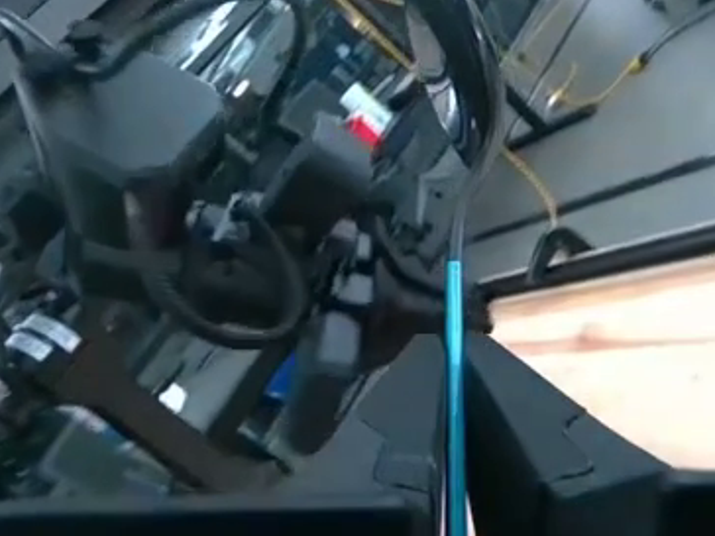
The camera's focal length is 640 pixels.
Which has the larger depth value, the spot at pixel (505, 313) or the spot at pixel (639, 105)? spot at pixel (639, 105)
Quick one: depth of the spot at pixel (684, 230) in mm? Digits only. 582
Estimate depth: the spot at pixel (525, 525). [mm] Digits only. 66
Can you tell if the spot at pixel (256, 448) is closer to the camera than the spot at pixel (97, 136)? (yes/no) no
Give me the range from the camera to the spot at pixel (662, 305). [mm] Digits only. 565
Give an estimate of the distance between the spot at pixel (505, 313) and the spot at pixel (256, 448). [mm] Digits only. 485
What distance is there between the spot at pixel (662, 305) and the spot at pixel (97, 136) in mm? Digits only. 504
